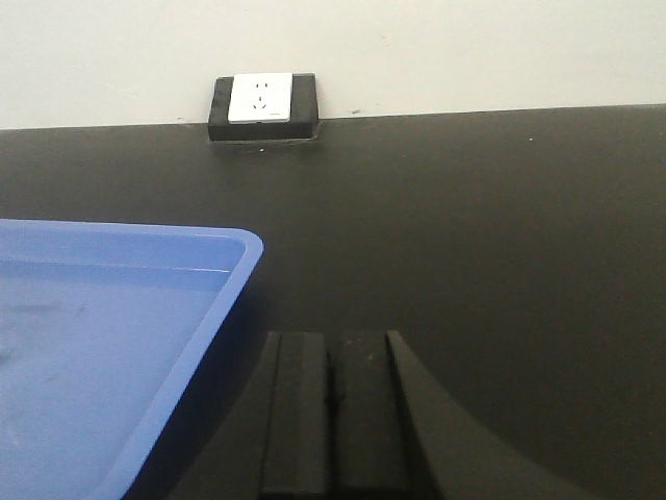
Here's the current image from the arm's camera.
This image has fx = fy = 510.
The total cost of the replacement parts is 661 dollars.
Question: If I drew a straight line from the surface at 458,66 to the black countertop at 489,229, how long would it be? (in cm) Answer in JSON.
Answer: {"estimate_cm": 36.5}

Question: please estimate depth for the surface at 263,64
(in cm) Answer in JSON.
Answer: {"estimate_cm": 75.4}

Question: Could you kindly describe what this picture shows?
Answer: The picture shows a dark surface against a pale wall, with a white power socket on a black base at the back, part of a blue item with a raised rim at the left, and dark gripper fingers at the bottom.

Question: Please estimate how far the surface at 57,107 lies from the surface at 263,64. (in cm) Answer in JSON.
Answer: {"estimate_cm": 33.7}

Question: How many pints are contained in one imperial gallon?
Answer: Eight pints

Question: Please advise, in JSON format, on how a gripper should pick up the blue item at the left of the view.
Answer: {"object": "blue item with a raised rim", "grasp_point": "raised rim", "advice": "Pinch the rim firmly, lift slowly and keep the item level."}

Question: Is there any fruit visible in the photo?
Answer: No, there is no fruit visible in the photo.

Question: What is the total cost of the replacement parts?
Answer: The total cost of the replacement parts is 661 dollars.

